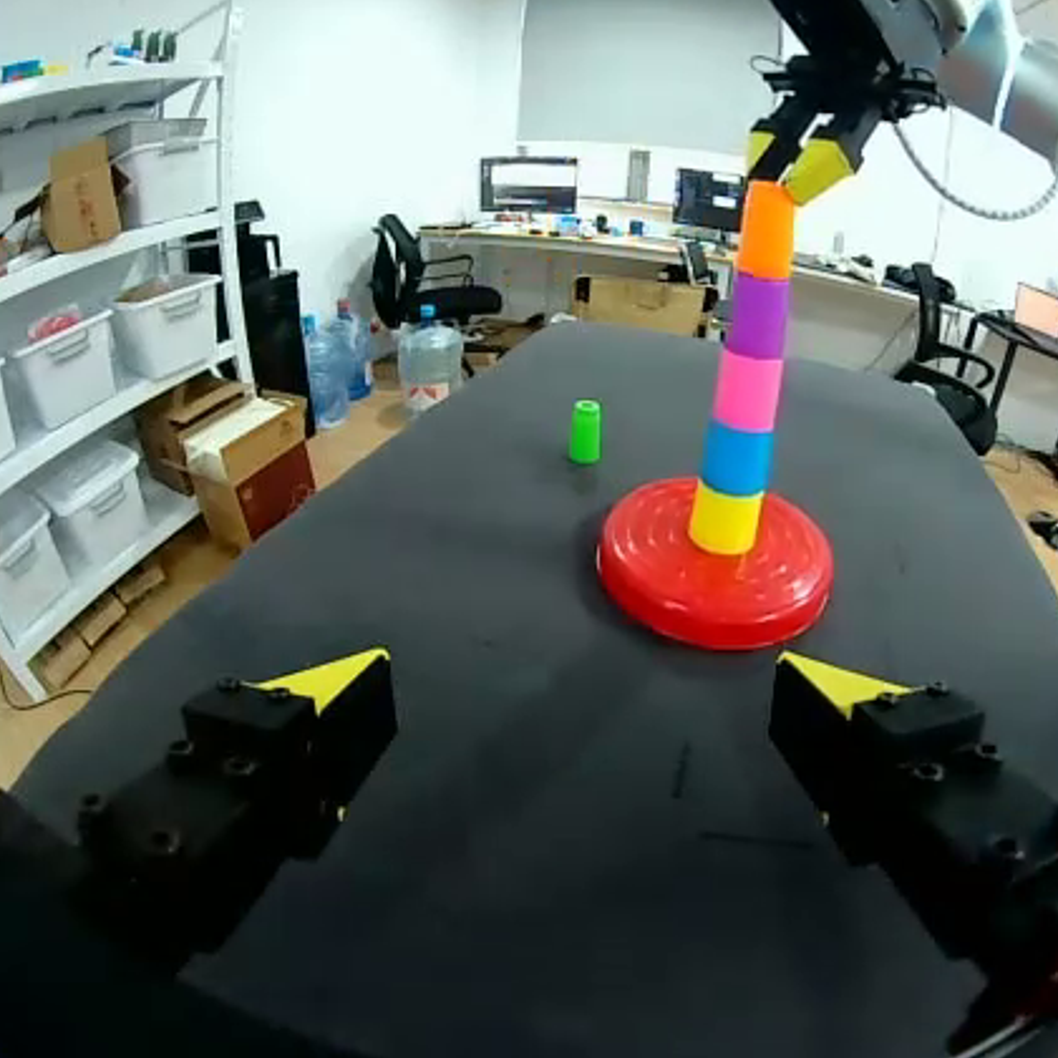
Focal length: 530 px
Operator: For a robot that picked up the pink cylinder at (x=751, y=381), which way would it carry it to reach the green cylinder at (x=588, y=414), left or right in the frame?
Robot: Left
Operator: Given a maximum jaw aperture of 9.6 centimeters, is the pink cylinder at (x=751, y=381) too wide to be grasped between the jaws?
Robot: No
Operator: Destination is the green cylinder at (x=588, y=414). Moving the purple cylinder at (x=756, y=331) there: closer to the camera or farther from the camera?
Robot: Farther
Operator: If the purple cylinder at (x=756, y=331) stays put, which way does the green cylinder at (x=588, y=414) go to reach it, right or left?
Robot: Right
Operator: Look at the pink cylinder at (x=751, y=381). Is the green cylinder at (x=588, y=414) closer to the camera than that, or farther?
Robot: Farther
